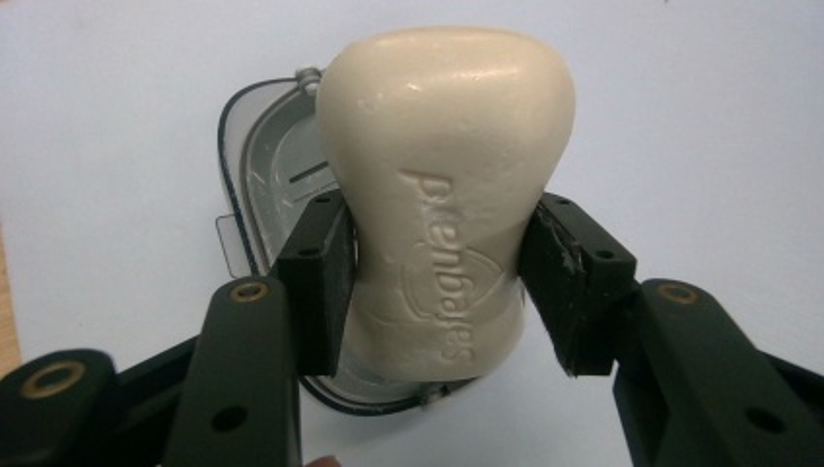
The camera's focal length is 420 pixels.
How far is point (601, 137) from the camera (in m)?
0.21
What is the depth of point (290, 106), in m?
0.16
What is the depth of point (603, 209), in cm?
20.3
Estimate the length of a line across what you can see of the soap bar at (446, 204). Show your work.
Real size ≈ 8.1 cm
Edge pixels: (446, 28), (446, 380)
Size in pixels = 380 - 28 = 352 px
